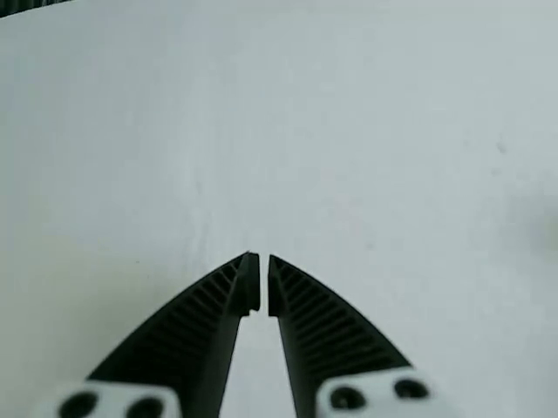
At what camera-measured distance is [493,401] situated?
218mm

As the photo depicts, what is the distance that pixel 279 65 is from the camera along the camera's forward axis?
14.72 inches

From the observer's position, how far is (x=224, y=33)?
410 millimetres

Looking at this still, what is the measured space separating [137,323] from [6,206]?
0.180 metres

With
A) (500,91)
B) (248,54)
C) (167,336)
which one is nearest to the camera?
(167,336)

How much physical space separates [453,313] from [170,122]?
280 mm

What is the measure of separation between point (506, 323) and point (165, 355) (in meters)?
0.222

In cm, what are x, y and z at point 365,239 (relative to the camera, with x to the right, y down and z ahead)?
(6.1, 2.0, 27.7)

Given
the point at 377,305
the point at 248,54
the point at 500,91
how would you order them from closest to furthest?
1. the point at 377,305
2. the point at 500,91
3. the point at 248,54

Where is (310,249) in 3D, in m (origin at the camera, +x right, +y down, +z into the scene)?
(0.023, 0.028, 0.280)

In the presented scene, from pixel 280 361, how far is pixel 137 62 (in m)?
0.334

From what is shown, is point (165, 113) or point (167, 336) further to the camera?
point (165, 113)

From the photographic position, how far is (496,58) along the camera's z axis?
331mm

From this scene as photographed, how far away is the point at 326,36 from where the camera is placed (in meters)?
0.381

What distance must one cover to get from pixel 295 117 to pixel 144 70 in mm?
175

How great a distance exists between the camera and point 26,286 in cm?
30.8

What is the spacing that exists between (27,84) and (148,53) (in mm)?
139

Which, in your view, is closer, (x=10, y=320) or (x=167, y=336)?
(x=167, y=336)

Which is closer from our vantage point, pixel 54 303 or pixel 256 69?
pixel 54 303

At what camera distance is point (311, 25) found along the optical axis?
39.2cm

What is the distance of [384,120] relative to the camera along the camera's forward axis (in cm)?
32.2

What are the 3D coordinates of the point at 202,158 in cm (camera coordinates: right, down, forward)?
(-6.5, -4.5, 33.7)

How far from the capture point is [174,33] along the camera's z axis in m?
0.424
